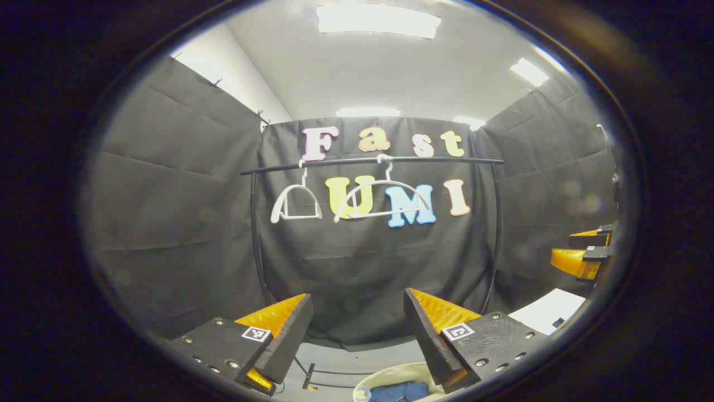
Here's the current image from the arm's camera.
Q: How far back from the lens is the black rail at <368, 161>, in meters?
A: 0.57m.
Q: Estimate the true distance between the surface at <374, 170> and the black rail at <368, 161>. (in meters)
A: 0.78m.
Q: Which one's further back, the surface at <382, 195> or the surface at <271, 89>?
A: The surface at <271, 89>.
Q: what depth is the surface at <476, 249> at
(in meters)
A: 1.17m.
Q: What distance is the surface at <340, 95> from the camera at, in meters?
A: 2.55m.
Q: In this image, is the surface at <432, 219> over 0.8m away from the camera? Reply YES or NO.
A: YES.
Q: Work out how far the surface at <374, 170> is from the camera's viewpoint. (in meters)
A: 1.33m.
